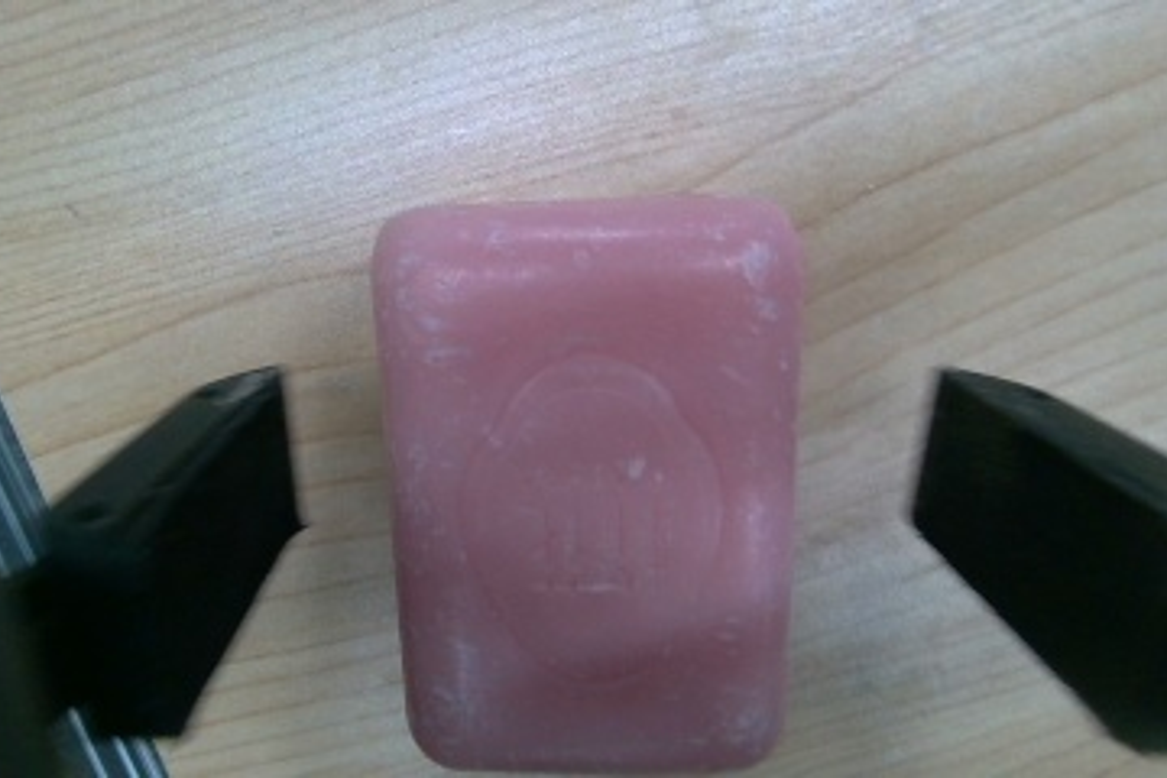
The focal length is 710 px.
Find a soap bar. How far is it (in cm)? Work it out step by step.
Pixel: (588, 494)
Edge pixels: (397, 483), (792, 483)
Apparent size = 792 − 397 = 395 px
Real size ≈ 4.9 cm
Distance from the camera = focal length × real size / apparent size = 710 × 4.9 / 395 = 8.8 cm
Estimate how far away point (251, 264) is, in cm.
11.3
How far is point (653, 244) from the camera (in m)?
0.082
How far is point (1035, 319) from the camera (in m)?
0.108
